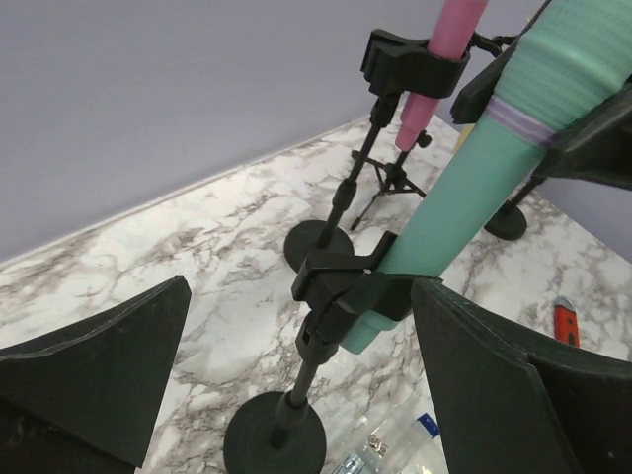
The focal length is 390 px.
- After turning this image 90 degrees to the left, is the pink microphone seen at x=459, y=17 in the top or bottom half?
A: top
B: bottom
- A
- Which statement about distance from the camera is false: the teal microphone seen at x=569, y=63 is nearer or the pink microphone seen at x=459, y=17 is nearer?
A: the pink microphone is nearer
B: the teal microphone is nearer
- A
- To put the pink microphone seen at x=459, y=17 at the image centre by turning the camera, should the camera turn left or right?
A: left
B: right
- B
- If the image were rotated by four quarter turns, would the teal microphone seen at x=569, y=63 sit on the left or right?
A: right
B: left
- A
